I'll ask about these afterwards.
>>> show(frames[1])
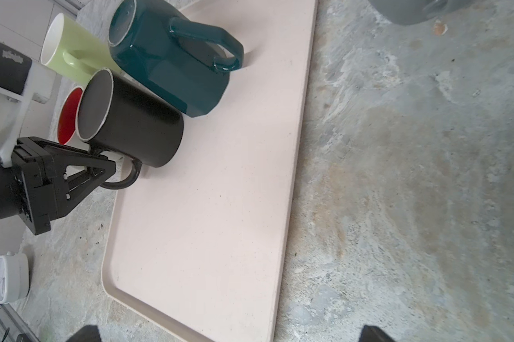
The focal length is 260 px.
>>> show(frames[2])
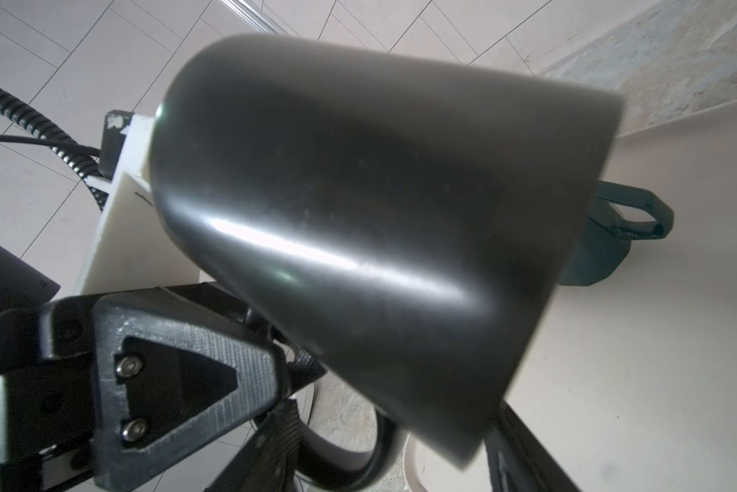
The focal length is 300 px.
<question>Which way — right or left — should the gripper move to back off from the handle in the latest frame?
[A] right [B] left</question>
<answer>B</answer>
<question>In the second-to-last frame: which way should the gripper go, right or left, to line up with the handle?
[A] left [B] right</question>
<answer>A</answer>
